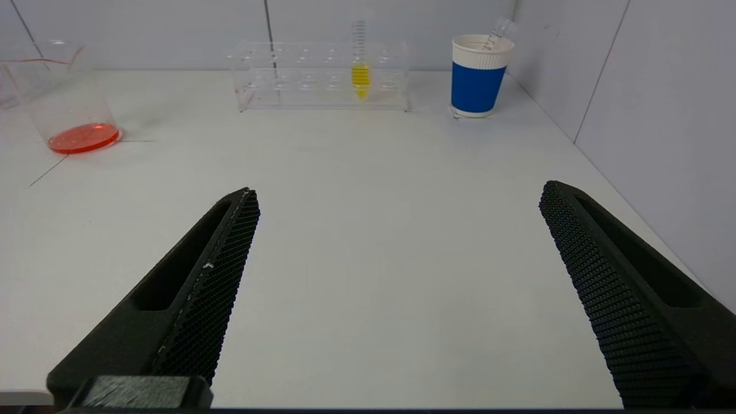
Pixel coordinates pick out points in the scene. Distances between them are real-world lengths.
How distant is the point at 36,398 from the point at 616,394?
1.102 feet

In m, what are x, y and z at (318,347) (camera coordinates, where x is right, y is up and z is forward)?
(-0.033, -0.086, 0.239)

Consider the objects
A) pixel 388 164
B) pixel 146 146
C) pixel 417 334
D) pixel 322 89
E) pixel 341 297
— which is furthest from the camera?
pixel 322 89

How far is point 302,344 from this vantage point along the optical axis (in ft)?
0.789

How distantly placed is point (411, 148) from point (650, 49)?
240 millimetres

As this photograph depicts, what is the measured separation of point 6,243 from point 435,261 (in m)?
0.356

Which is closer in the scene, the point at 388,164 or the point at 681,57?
the point at 681,57

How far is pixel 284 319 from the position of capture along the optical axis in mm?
254

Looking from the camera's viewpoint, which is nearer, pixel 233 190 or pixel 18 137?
pixel 233 190

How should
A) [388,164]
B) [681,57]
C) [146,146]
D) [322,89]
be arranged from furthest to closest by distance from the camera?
[322,89] > [146,146] > [388,164] > [681,57]

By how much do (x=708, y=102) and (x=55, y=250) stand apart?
0.523 meters

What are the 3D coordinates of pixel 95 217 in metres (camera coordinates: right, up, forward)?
(-0.250, -0.005, 0.337)

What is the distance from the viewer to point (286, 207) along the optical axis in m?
0.351

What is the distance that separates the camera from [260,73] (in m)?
0.498

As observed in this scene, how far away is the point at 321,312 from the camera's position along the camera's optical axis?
0.852 feet

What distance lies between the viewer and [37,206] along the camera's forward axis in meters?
0.349

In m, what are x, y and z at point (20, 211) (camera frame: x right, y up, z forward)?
(-0.324, 0.001, 0.343)

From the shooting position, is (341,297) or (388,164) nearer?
(341,297)

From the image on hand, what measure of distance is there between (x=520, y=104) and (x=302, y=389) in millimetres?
490

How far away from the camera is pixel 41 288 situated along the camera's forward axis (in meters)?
0.274

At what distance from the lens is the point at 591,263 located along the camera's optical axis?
9.4cm

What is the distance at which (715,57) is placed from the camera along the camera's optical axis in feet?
0.890

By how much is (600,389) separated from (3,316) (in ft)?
1.277
